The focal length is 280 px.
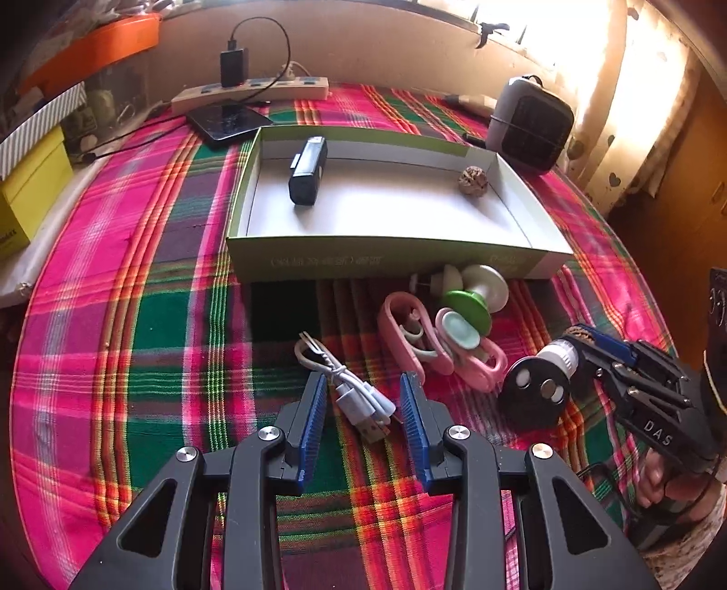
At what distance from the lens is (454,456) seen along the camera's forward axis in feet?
0.24

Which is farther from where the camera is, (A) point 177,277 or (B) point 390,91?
(B) point 390,91

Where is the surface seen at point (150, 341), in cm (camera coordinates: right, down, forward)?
(-12.0, 1.8, 12.3)

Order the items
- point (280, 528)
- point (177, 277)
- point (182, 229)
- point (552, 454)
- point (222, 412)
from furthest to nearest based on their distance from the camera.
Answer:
point (182, 229) → point (177, 277) → point (222, 412) → point (280, 528) → point (552, 454)

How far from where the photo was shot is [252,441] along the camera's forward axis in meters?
0.07

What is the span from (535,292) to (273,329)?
19.3 cm

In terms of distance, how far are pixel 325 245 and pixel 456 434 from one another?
10.3 cm

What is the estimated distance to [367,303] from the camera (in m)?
0.16

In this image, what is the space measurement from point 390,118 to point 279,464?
40.9 cm

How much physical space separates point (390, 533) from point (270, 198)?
0.734ft

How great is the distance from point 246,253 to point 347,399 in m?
0.09

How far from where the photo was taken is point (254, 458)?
6.5cm

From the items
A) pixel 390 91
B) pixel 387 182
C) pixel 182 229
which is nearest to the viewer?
pixel 182 229

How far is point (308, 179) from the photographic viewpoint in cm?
17.2

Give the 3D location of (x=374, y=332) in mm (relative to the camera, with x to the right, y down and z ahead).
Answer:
(6, 13, 151)

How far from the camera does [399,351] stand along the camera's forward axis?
0.441 feet

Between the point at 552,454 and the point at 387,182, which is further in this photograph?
the point at 387,182

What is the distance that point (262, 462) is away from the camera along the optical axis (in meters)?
0.07

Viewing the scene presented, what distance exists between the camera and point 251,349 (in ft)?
0.44

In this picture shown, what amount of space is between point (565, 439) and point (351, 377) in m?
0.14

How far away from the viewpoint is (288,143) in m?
0.21

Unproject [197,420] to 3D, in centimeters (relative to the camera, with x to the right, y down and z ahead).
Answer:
(-8.0, 5.4, 11.0)

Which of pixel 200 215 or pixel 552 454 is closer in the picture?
pixel 552 454
